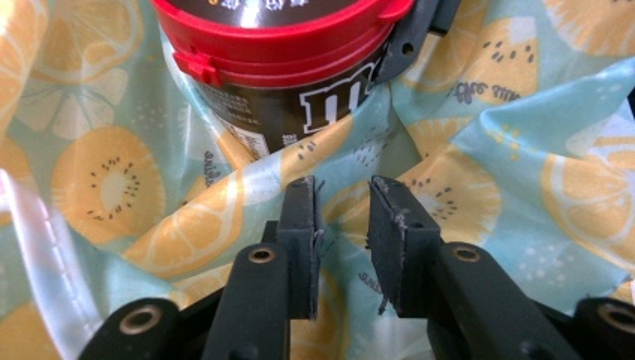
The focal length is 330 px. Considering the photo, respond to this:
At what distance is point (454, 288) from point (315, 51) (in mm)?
68

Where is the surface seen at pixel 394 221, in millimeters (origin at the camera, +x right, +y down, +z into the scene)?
(19, 10, 80)

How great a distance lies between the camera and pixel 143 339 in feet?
0.166

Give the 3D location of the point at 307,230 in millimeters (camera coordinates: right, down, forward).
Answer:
(-2, 12, 76)

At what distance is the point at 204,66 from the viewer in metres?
0.097

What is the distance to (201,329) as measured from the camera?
6.4 cm

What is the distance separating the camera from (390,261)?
0.275 ft

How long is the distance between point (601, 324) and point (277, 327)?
0.056m

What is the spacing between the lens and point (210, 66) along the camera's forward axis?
0.096 m

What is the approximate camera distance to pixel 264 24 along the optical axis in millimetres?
84

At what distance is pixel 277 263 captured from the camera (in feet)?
0.215

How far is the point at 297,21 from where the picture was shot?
0.083m

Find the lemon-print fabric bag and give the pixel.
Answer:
(523, 150)

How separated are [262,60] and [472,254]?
7.2 cm
